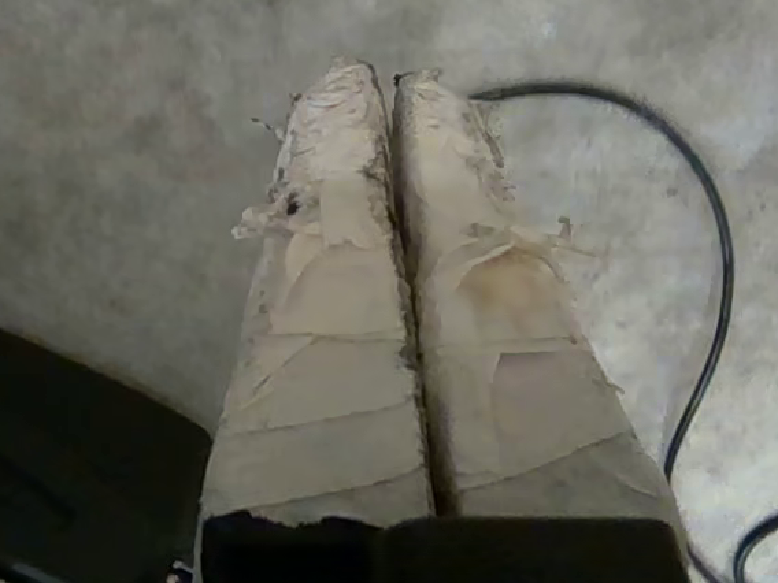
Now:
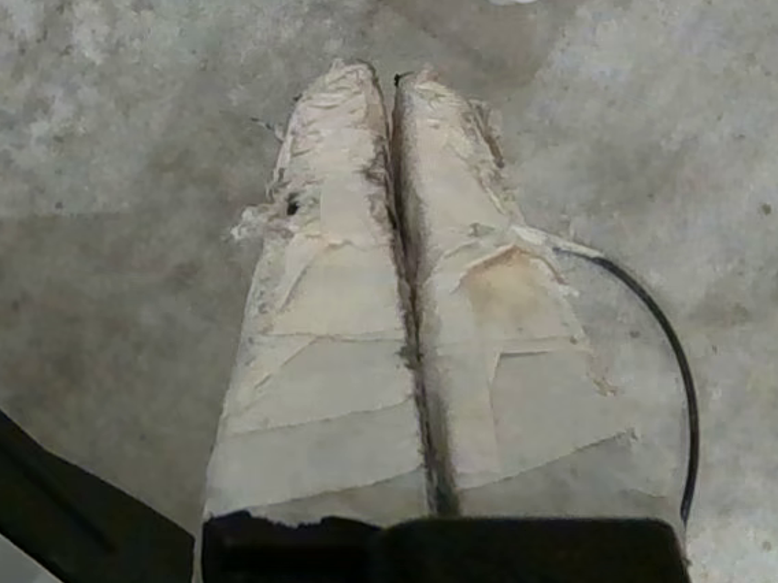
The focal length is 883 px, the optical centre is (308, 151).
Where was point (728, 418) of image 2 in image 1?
[765, 280]
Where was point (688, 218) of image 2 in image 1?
[753, 60]
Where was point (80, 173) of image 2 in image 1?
[7, 11]
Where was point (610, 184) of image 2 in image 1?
[662, 19]
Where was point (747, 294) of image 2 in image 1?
out of view
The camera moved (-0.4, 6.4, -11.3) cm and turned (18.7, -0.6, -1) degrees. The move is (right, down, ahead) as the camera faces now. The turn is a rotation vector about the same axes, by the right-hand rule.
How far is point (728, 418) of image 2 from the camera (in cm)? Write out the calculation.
Match in image 1: (765, 280)
Lens distortion: small
With the camera's turn undone = (765, 280) rotated by (-18.7, 0.6, 1) degrees = (824, 613)
Shift in y = 613 - 418 = 195 px
Pixels from centre = 613 - 151 = 462 px
Depth = (focal length * move down - pixels from centre * move ahead) / shift = (883 * 6.4 - 462 * (-11.3)) / 195 = (5651.2 - (-5220.6)) / 195 = 10871.8 / 195 = 55.8 cm
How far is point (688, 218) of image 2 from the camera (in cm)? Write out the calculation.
Match in image 1: (753, 60)
Lens distortion: small
With the camera's turn undone = (753, 60) rotated by (-18.7, 0.6, 1) degrees = (774, 360)
Shift in y = 360 - 218 = 142 px
Pixels from centre = 360 - 151 = 209 px
Depth = (focal length * move down - pixels from centre * move ahead) / shift = (883 * 6.4 - 209 * (-11.3)) / 142 = (5651.2 - (-2361.7)) / 142 = 8012.9 / 142 = 56.4 cm
